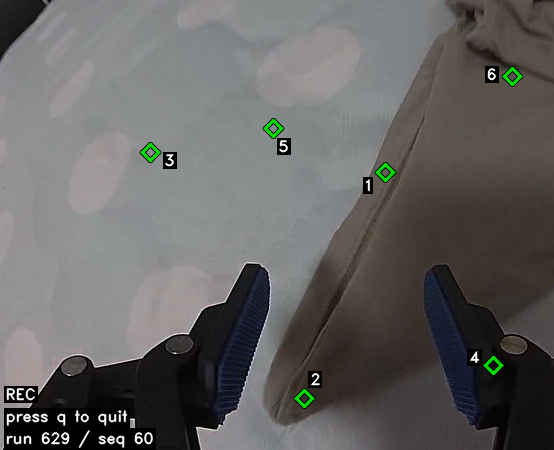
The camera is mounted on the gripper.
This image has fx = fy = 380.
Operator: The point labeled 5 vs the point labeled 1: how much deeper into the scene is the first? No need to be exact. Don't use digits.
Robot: Three centimetres.
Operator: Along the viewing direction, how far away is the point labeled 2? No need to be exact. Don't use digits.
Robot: Fifteen centimetres.
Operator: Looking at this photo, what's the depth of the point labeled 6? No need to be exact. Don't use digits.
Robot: Fifteen centimetres.
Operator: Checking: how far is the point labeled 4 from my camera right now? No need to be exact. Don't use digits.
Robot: Seven centimetres.
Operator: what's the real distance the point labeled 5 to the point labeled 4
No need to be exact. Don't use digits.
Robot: Sixteen centimetres.
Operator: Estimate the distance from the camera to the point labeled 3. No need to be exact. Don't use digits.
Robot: Twenty-three centimetres.
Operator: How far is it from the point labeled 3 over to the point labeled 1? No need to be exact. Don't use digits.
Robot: Fifteen centimetres.
